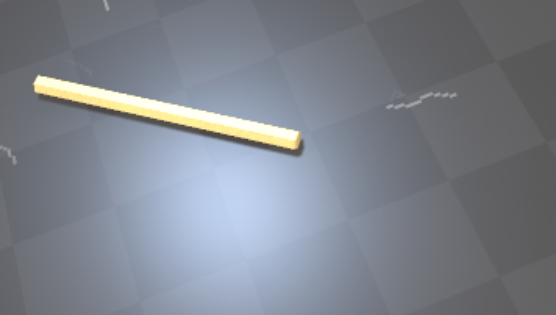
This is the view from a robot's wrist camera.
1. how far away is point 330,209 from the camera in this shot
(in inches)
7.0 inches
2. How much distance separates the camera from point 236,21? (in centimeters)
20.2 centimeters
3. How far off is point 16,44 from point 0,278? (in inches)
2.3 inches
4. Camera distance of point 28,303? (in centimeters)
17.6 centimeters
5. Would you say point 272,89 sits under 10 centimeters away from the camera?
No
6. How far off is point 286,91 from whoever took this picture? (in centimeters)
19.1 centimeters
